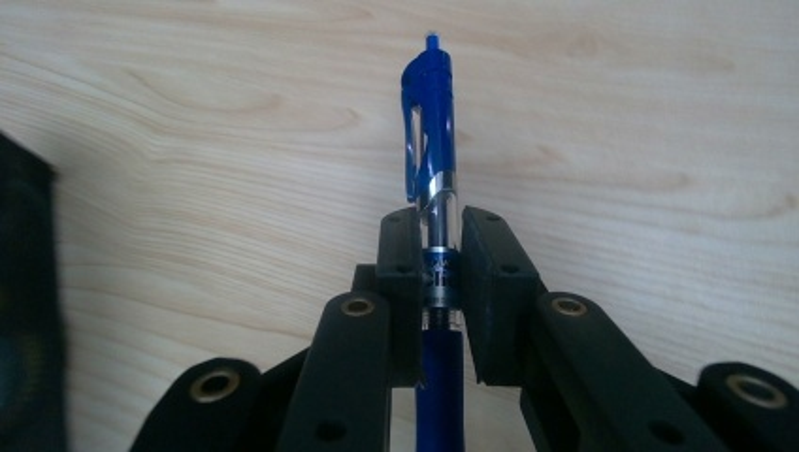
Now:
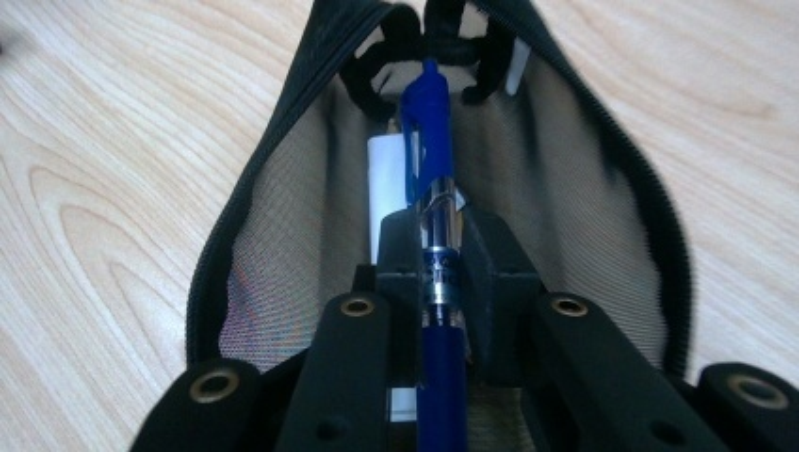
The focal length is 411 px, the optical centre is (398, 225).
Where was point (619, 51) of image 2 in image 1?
[165, 96]
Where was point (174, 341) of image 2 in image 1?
out of view
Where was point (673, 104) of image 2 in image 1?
[206, 122]
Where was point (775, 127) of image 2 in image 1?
[281, 111]
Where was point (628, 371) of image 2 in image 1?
on the gripper
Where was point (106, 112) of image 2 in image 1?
out of view
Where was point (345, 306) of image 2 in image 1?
on the gripper
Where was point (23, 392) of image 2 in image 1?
out of view
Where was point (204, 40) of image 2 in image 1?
out of view
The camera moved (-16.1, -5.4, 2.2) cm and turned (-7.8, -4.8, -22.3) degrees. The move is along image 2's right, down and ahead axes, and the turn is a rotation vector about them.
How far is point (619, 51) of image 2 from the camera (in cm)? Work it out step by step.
Same point in image 1: (165, 96)
Lens distortion: small
Without the rotation = (165, 96) rotated by (7.8, 4.8, 22.3) degrees = (272, -38)
Shift in x = 272 - 619 = -347 px
Pixels from centre = 272 - 398 = -126 px
Depth = (focal length × move right - pixels from centre × move ahead) / shift = (411 × (-16.1) - (-126) × 2.2) / (-347) = (-6617.1 - (-277.2)) / (-347) = -6339.9 / (-347) = 18.3 cm
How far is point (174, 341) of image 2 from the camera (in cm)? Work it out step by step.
Same point in image 1: out of view, so can't triangulate
Depth ≈ 15.8 cm
